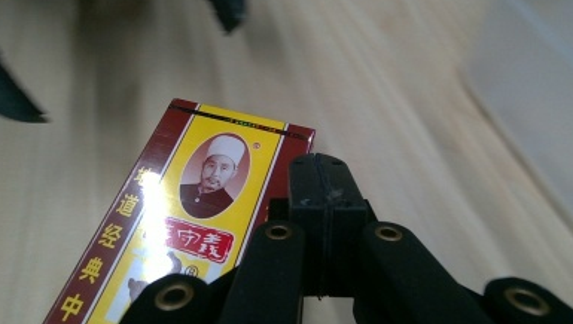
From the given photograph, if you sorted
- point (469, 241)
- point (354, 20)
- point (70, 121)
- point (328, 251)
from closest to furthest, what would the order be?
point (328, 251)
point (469, 241)
point (70, 121)
point (354, 20)

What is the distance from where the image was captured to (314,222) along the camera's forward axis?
74 mm

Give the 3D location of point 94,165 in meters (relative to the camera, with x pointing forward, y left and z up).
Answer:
(0.140, 0.084, -0.002)

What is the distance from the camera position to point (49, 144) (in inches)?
5.72

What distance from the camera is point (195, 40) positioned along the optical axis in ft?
0.580

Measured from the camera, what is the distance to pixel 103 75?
16.5 centimetres

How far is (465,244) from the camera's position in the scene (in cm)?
12.4

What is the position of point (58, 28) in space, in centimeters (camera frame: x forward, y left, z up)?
(18.2, 13.1, 7.7)

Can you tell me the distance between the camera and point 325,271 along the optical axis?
0.078 meters

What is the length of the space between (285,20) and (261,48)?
0.085ft

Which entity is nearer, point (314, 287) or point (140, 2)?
point (314, 287)

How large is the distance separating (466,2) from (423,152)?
0.113 m

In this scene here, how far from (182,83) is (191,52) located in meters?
0.022

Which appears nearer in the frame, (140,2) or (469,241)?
(469,241)

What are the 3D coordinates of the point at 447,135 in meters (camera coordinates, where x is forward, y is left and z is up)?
(0.147, -0.073, 0.012)

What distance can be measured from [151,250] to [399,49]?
0.153 m

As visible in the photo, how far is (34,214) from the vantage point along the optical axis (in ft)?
0.426

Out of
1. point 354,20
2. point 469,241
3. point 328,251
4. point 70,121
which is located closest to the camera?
point 328,251

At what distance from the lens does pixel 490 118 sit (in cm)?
15.0

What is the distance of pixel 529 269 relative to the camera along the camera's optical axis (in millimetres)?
120

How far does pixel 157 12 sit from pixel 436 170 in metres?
0.175

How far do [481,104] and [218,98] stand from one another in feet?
0.415

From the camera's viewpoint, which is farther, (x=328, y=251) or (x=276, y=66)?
(x=276, y=66)
